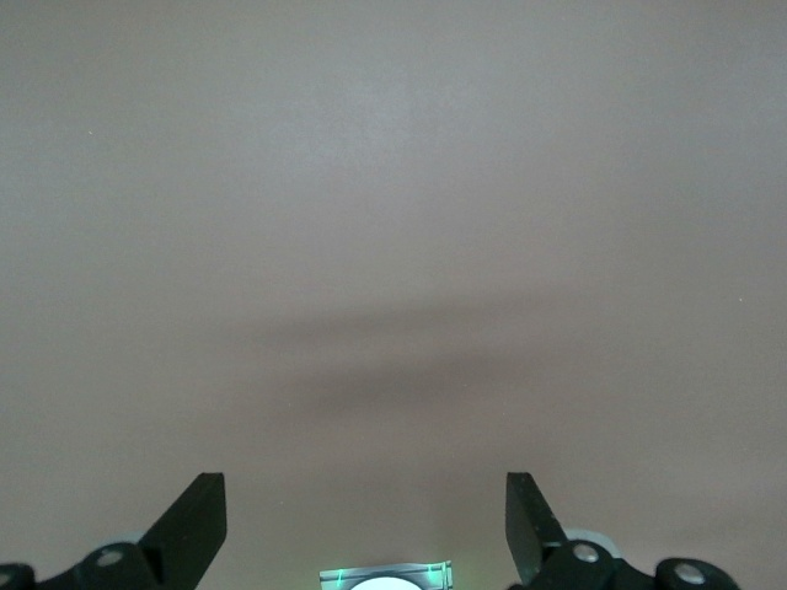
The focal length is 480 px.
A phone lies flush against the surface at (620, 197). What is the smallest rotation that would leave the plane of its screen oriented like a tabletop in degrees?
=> ~0 degrees
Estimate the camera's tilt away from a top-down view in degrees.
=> ~12 degrees
